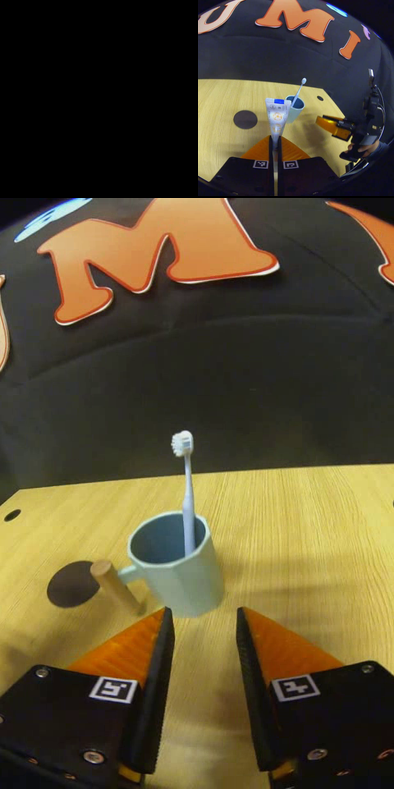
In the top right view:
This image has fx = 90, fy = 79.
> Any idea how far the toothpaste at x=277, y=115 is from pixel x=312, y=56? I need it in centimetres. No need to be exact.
57
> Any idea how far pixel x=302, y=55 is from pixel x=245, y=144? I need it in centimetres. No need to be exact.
63
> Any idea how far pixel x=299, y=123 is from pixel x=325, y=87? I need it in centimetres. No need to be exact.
67
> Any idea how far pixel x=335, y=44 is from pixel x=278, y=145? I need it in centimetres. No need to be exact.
74
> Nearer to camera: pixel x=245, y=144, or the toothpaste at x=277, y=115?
toothpaste at x=277, y=115
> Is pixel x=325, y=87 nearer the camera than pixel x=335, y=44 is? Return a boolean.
False
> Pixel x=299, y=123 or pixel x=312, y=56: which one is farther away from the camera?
pixel x=312, y=56
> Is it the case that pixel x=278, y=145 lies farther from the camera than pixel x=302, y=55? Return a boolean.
False
